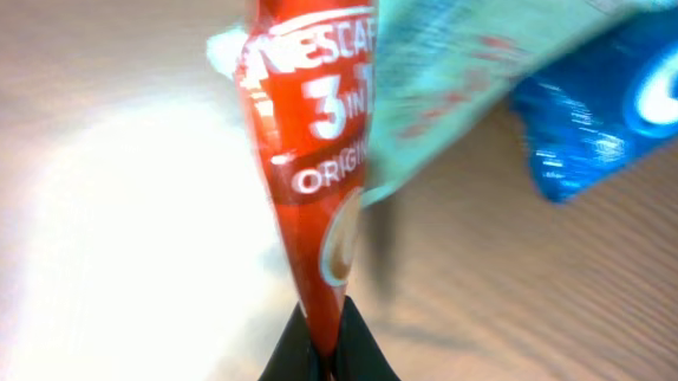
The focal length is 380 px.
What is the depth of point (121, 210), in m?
0.16
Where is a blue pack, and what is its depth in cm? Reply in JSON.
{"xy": [607, 103], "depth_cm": 12.9}
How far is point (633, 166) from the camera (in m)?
0.16
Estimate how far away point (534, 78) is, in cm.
13.1
